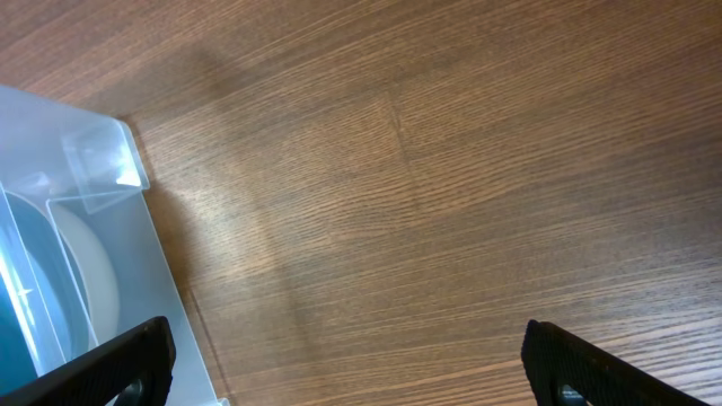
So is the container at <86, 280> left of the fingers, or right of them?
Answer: Left
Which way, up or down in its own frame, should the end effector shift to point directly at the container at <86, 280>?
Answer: Down
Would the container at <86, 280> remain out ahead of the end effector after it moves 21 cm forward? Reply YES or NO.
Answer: NO
